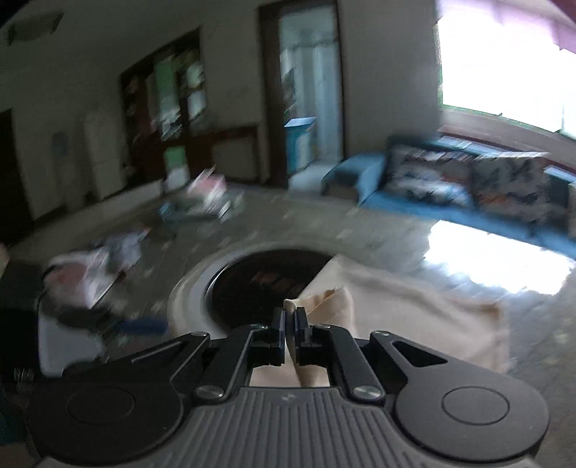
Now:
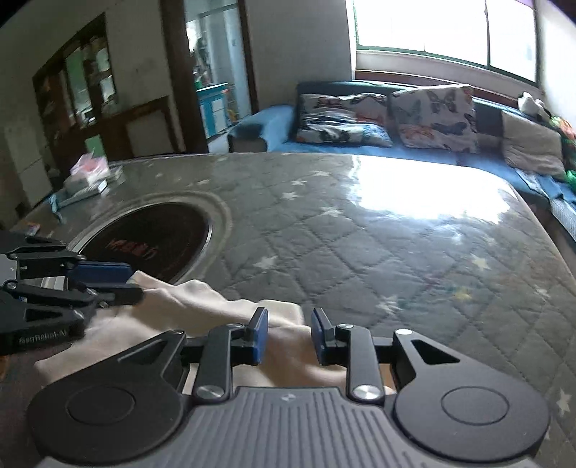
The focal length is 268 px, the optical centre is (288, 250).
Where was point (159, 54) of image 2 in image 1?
[254, 81]
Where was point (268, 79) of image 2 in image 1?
[359, 126]
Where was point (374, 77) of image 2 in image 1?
[457, 135]
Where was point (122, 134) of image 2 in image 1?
[207, 152]
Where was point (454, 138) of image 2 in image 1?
[526, 208]
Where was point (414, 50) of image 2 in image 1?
[494, 114]
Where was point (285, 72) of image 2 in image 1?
[376, 122]
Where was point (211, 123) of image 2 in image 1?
[294, 157]
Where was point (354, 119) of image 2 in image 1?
[438, 179]
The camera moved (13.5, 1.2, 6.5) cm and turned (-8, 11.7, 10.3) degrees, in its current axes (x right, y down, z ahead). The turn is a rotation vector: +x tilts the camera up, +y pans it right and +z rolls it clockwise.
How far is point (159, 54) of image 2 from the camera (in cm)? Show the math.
In image 1: (254, 81)
Lens distortion: too large to triangulate
Depth by eye ≈ 179.6 cm
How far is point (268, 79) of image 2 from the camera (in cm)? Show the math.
In image 1: (359, 126)
Lens distortion: too large to triangulate
Depth by eye ≈ 180.7 cm
